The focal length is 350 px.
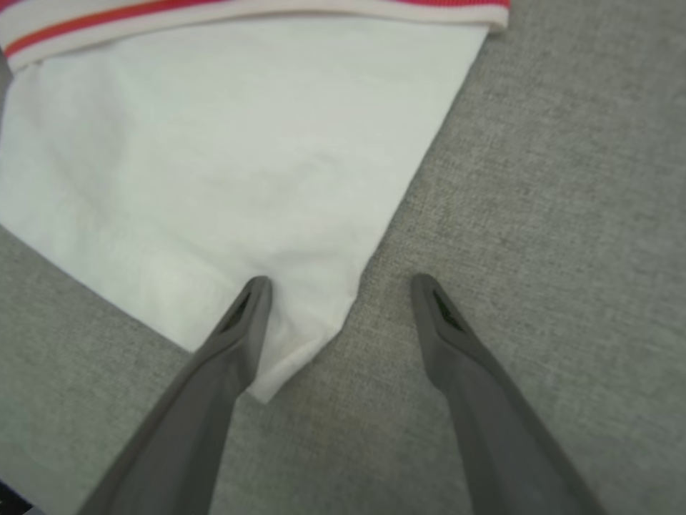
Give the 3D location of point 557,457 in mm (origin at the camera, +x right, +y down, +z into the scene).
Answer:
(37, 35, 62)

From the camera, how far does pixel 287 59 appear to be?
0.104m

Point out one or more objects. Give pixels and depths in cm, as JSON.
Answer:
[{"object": "white cloth", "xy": [213, 157], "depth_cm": 10.2}]

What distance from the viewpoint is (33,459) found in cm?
11.3

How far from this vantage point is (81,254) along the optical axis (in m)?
0.105

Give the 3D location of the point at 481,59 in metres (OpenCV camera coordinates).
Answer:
(0.039, -0.055, 0.099)

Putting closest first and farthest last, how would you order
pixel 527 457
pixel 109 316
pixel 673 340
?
pixel 527 457, pixel 673 340, pixel 109 316

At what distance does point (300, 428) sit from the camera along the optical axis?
0.318 feet

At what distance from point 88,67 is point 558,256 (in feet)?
0.486

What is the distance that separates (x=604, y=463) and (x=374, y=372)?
0.059m

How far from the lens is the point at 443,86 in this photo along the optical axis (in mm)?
99

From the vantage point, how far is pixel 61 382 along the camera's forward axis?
0.110 meters

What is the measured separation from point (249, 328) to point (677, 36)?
139 mm

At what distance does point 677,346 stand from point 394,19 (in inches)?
4.49

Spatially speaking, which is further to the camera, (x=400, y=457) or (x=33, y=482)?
(x=33, y=482)

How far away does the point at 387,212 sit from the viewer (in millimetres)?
96

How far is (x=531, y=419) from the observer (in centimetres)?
6.9

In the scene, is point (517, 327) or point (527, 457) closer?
point (527, 457)
